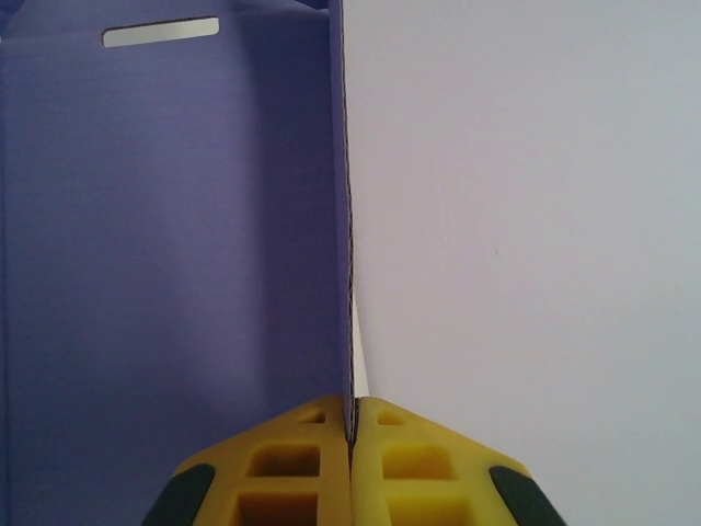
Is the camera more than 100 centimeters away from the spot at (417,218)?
Nope.
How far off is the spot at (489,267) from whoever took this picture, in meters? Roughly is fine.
Close to 0.48 meters.
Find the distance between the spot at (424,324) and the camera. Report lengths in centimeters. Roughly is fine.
52 centimeters, roughly.
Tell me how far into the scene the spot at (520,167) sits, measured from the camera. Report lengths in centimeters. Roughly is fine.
The spot at (520,167) sits about 45 centimeters away.
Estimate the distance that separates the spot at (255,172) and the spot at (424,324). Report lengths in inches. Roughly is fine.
Just about 17 inches.
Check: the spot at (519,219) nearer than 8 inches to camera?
Nope.
